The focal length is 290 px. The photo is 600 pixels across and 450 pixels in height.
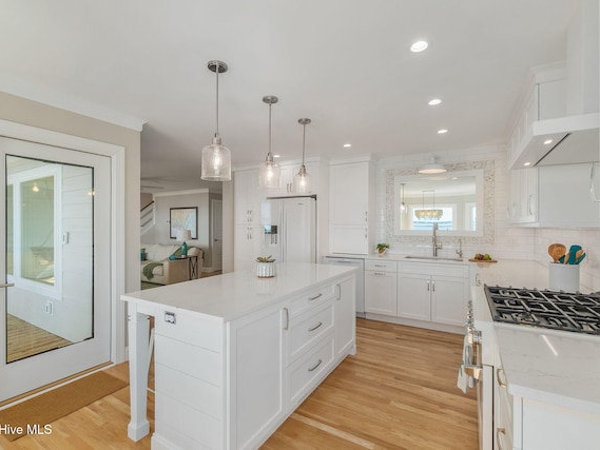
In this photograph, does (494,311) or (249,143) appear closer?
(494,311)

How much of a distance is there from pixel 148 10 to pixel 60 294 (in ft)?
7.86

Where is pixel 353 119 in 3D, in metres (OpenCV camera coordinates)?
(0.55, -1.08, 3.00)

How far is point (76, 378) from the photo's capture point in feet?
8.13

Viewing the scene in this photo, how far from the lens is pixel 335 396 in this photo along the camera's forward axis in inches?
90.3

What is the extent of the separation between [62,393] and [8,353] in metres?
0.50

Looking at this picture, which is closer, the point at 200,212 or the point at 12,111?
the point at 12,111

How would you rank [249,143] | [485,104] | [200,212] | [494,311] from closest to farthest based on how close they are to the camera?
[494,311]
[485,104]
[249,143]
[200,212]

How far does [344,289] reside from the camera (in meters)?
2.81

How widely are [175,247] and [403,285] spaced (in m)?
5.46

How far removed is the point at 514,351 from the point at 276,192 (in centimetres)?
407

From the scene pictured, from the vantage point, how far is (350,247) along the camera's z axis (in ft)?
14.8

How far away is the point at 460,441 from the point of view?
1842 millimetres

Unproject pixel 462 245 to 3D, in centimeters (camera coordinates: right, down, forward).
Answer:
(225, 28, 412)

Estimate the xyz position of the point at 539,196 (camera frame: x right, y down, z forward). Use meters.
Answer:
(1.68, -0.20, 2.10)

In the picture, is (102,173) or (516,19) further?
(102,173)

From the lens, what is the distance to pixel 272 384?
178 cm

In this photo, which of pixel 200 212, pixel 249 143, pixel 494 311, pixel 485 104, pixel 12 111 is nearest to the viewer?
pixel 494 311

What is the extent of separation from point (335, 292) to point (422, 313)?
183 cm

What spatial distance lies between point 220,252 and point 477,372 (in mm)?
7821

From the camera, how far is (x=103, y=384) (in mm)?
2425

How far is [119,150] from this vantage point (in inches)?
111

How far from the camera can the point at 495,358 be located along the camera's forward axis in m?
1.31
